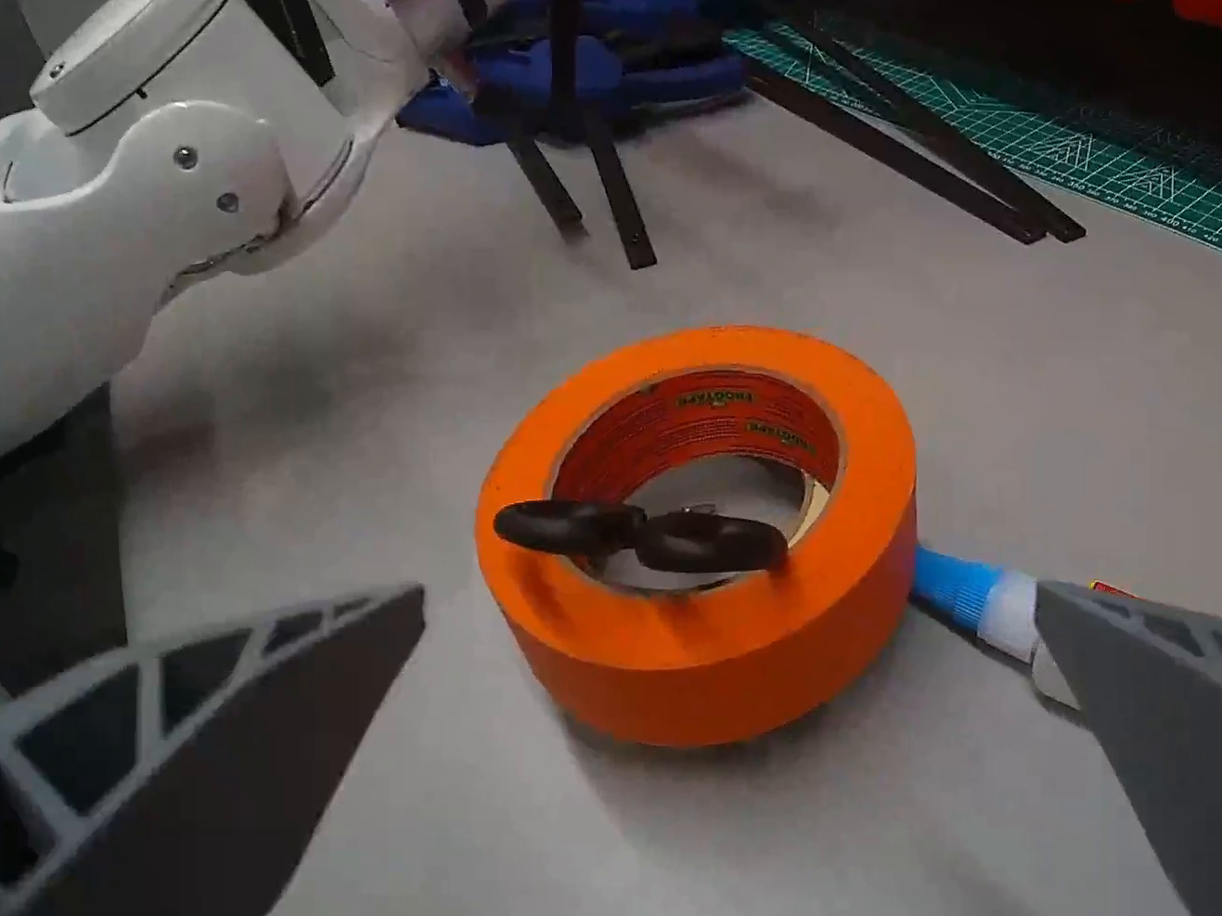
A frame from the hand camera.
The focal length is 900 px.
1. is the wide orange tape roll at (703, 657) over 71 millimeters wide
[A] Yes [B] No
A
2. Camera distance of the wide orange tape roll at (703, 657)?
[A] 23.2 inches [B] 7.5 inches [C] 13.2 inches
B
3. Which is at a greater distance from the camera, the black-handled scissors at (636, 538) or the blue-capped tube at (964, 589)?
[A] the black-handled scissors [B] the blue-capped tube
B
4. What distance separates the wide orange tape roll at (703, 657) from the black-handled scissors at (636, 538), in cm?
2.9 centimeters.
